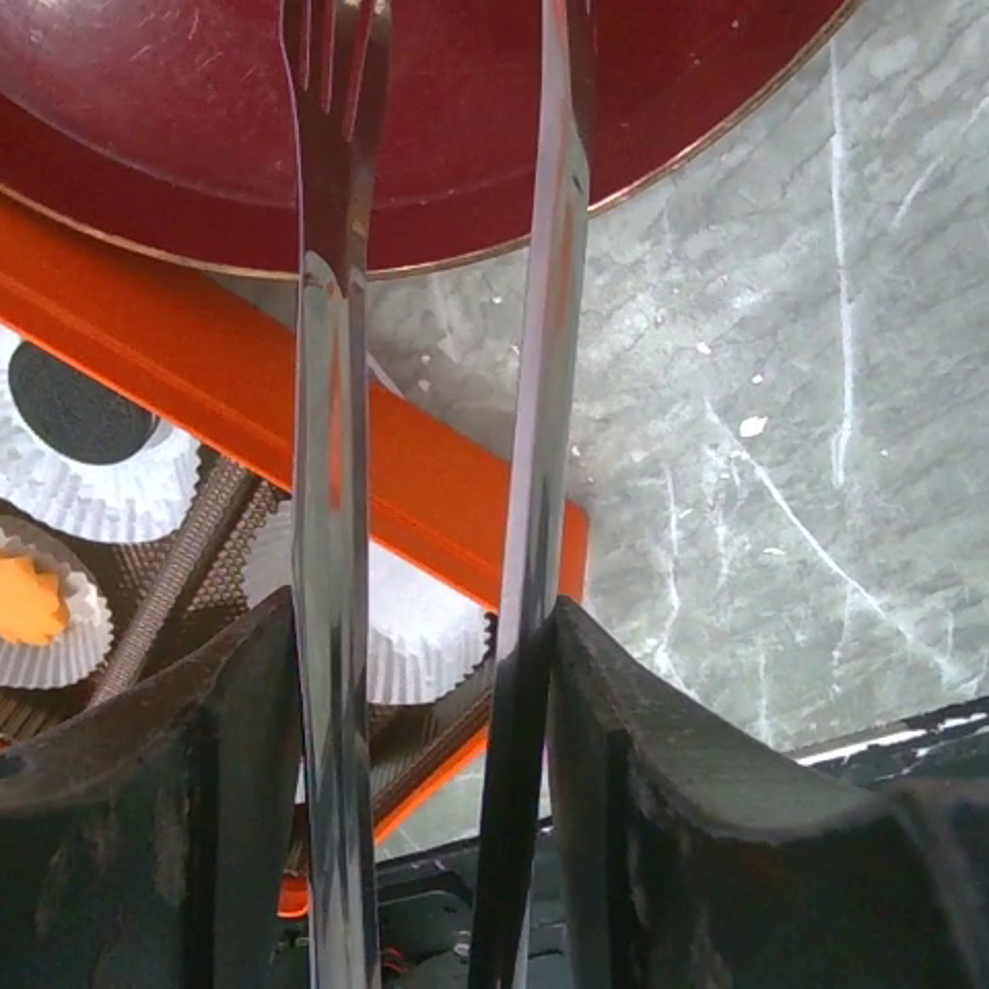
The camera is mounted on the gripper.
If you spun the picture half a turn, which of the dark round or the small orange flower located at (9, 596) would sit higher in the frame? the small orange flower
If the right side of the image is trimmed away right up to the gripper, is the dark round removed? no
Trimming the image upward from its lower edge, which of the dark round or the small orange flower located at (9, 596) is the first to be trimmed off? the small orange flower
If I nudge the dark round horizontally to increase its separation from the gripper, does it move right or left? left
